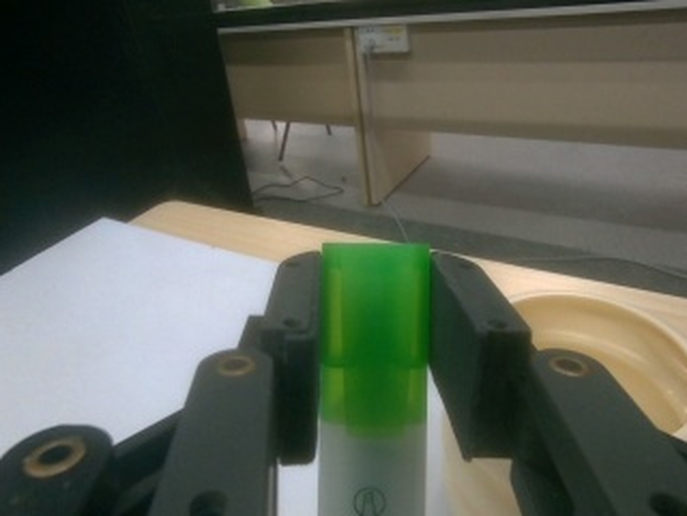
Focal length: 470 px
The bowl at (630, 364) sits 0.21 m from the camera.
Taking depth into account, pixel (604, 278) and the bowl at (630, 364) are 1.30 m apart.
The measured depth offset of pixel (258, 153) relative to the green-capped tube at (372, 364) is 2.35 m.
